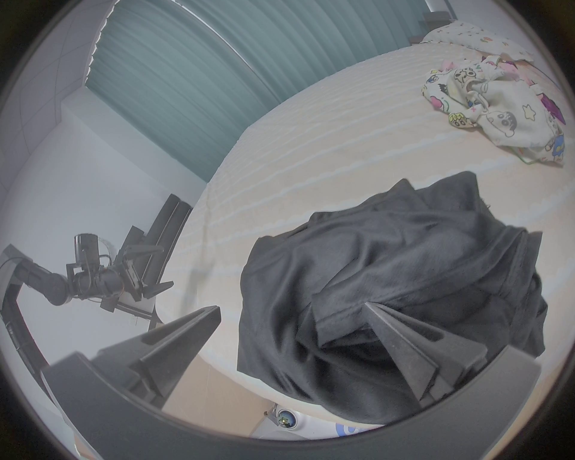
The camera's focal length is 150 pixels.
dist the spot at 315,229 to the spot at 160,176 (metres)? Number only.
2.381
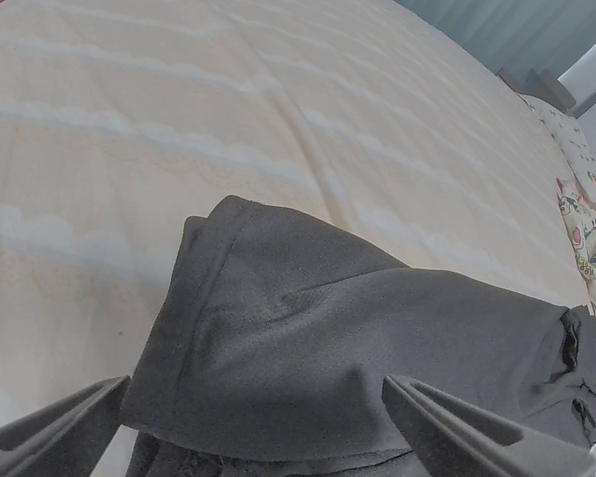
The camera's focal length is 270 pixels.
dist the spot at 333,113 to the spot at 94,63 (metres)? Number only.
0.188
